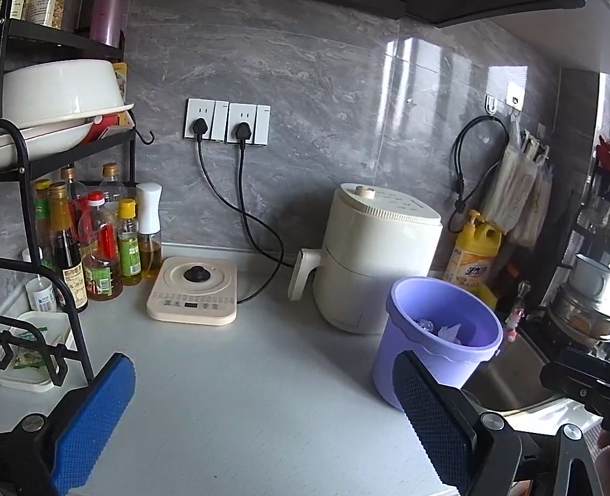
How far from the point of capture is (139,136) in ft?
1.88

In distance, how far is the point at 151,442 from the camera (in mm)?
327

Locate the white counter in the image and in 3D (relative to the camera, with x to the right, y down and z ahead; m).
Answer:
(252, 413), at (-0.069, 0.233, 0.415)

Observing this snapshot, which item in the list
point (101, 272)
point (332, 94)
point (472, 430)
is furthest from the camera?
point (332, 94)

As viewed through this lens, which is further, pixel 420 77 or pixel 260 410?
pixel 420 77

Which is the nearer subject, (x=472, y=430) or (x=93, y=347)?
(x=472, y=430)

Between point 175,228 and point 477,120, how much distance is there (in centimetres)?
80.3

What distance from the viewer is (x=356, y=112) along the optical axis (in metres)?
0.67

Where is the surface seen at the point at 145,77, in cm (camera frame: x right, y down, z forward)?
(-31.9, -36.5, 55.8)

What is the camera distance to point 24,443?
45 millimetres

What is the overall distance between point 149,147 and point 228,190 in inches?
8.00

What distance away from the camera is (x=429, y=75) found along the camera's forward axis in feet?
2.16

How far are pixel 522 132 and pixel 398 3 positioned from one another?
1.589 ft

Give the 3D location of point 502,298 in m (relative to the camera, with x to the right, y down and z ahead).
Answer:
(0.612, 0.142, 0.862)

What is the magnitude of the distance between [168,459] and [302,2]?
83.4cm

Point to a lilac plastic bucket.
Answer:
[432,349]

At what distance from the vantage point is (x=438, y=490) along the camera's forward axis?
330mm

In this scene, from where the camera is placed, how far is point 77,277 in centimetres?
48.3

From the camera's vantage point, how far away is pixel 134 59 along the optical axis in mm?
533
